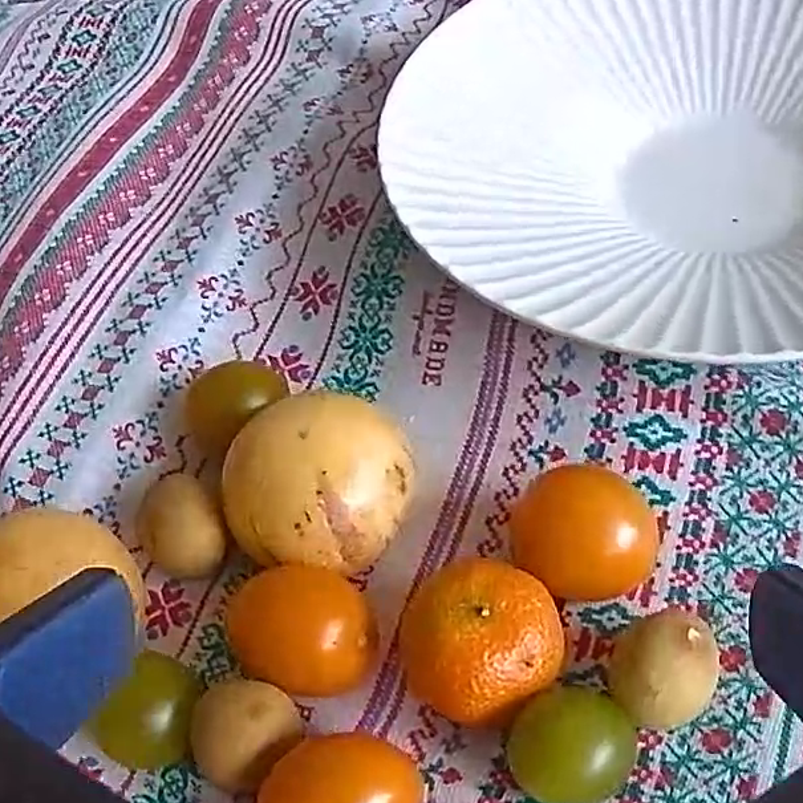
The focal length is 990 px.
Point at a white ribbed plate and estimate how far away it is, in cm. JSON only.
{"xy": [696, 149], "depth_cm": 33.3}
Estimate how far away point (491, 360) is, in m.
0.29
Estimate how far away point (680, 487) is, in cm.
25.3
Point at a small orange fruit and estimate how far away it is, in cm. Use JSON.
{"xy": [482, 640], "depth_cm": 20.9}
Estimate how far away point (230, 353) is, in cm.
31.3
